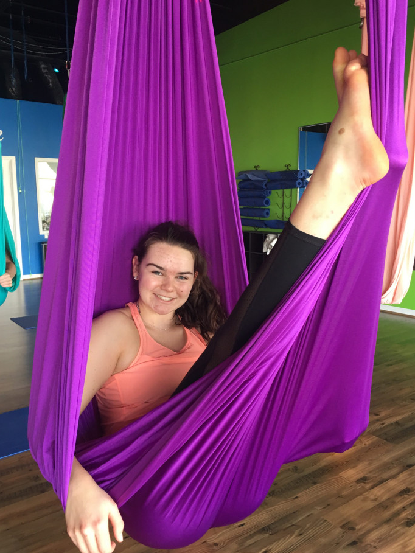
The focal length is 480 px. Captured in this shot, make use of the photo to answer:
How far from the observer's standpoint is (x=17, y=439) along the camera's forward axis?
2.00 m

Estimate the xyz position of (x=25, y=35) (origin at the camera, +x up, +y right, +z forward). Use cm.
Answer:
(288, -217, 579)

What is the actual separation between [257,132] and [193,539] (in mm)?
5079

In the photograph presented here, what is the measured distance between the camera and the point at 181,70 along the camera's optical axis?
142 cm

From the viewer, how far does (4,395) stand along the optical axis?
95.4 inches

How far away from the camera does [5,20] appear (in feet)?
18.2

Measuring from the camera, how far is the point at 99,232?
2.80 ft

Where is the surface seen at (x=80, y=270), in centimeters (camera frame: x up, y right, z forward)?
(1, -23, 86)

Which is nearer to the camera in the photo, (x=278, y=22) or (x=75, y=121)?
(x=75, y=121)

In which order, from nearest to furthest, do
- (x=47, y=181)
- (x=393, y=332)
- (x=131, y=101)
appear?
1. (x=131, y=101)
2. (x=393, y=332)
3. (x=47, y=181)

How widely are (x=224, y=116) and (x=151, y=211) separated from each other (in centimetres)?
37

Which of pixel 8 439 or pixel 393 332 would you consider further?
pixel 393 332

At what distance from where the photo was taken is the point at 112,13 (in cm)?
84

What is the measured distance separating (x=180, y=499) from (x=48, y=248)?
565mm

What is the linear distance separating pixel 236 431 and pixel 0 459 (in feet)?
4.23

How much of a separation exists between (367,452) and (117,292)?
4.25ft

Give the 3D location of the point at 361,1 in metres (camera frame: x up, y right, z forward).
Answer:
(0.85, 0.48, 1.48)

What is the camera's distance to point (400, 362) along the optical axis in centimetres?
301

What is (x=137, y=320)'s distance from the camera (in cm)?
126

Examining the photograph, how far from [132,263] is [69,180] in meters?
0.46

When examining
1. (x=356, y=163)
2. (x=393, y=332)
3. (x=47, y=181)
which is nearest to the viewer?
(x=356, y=163)

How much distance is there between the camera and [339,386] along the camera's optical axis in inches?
47.5

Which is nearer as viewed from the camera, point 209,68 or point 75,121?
point 75,121
